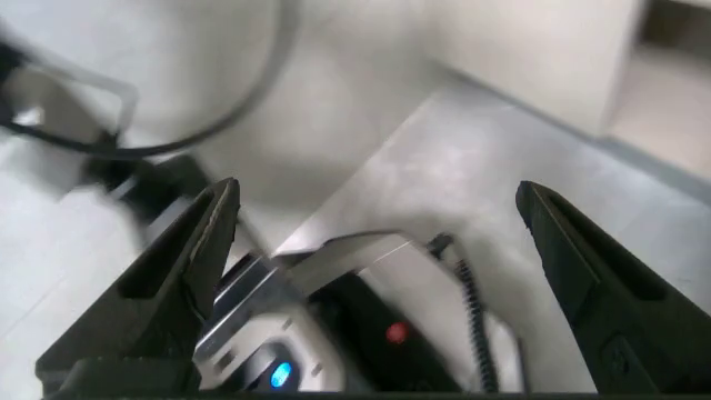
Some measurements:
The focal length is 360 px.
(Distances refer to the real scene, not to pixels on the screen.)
Question: Length of the straight line joining point <394, 371> and point <461, 113>? Roughly is fine.
Answer: approximately 0.65 m

Question: How far from the camera would you say point <553, 168> is? Roughly is fine.
Answer: approximately 0.77 m

Question: What's the distance to point <467, 103> from the camera position? Roughly is fine.
Answer: approximately 0.93 m

Question: At what distance from the camera does point <321, 307> appear? Roughly is fine.
Answer: approximately 0.65 m

Question: how far point <321, 307> from point <467, 103>
Roughly is fine.
Answer: approximately 0.63 m

Question: Which is at a greater distance from the camera, point <521, 40> or point <461, 113>?
Answer: point <461, 113>

